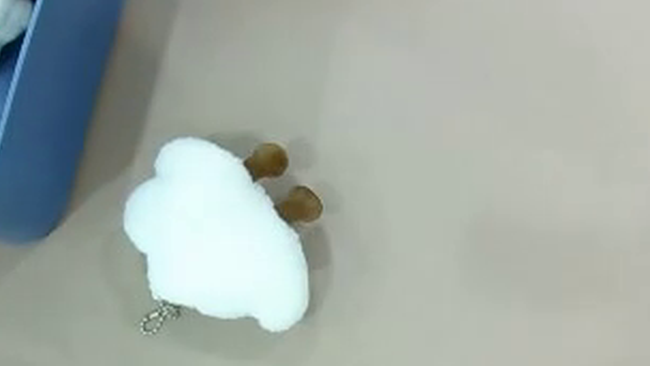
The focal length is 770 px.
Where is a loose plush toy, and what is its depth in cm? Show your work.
Location: (221, 232)
Edges: (125, 216), (301, 241)
Apparent size = √((301 - 125)² + (241 - 216)²) = 178 px
True size ≈ 8.9 cm
Depth = focal length × true size / apparent size = 770 × 8.9 / 178 = 38.5 cm
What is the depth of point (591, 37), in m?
0.375
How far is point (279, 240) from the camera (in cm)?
36.3
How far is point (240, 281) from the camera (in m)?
0.363
